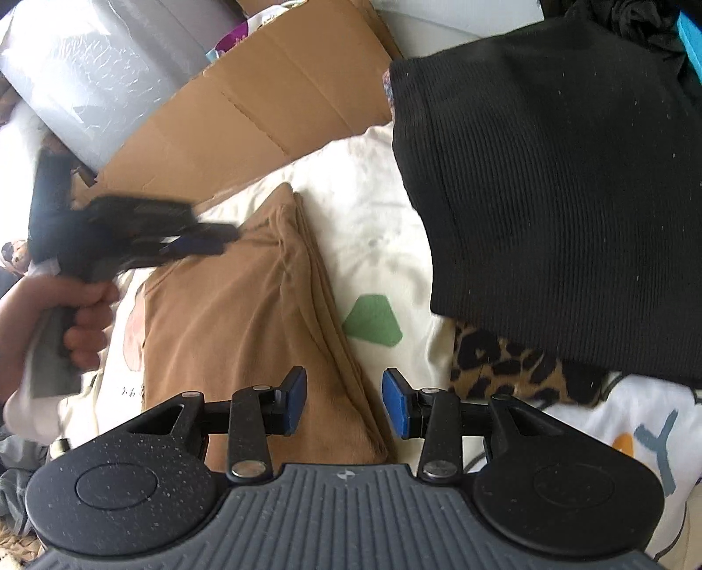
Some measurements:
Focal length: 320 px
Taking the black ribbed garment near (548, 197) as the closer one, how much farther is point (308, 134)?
32 cm
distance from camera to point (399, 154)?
16 cm
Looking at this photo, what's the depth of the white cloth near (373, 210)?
32 cm
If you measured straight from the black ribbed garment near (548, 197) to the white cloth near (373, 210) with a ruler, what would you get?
21 cm
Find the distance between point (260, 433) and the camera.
7 cm
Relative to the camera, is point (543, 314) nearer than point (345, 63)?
yes
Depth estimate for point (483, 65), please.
16 cm
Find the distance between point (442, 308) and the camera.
20 cm
